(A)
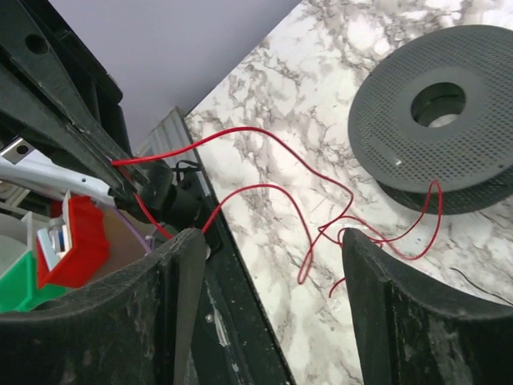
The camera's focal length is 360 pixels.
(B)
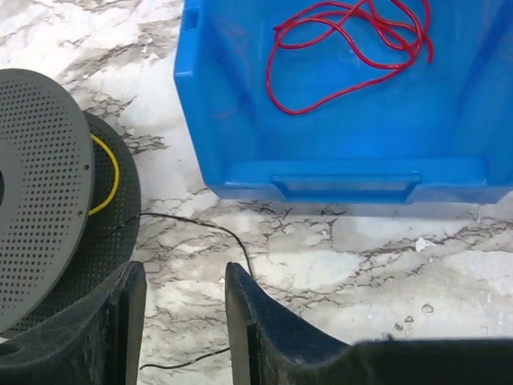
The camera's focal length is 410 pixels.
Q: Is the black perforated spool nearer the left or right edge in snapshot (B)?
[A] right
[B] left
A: [B]
